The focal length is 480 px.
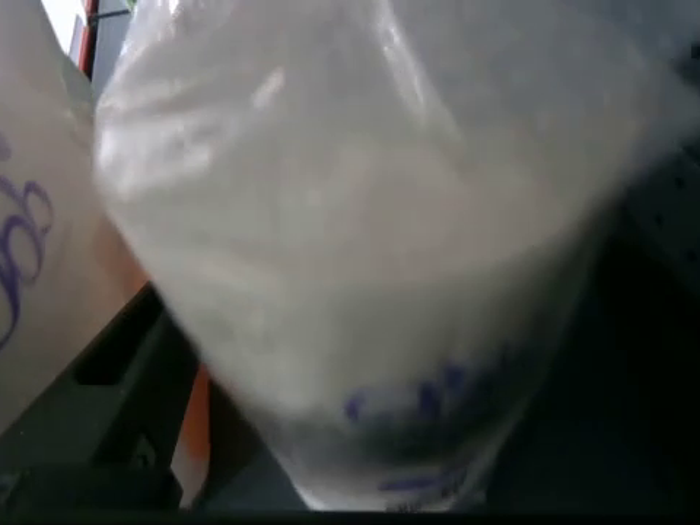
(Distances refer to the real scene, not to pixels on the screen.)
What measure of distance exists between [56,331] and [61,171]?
48mm

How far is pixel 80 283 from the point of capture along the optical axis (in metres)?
0.15

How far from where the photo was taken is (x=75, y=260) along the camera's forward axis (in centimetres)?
14.5

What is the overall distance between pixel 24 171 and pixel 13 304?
0.120ft

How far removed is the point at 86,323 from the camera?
146mm

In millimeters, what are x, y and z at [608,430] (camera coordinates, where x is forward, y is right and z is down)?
(168, 95, 61)

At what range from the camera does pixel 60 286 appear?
137mm

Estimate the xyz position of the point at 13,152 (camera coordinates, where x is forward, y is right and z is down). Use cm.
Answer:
(12.8, -8.8, -2.9)

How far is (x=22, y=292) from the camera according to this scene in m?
0.12

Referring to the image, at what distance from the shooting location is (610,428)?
0.17 m

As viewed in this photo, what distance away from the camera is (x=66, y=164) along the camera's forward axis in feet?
0.48

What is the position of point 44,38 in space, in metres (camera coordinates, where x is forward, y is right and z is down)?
(0.148, -0.093, -0.068)

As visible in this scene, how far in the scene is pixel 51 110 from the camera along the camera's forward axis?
145 millimetres

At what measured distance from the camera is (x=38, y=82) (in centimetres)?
14.0
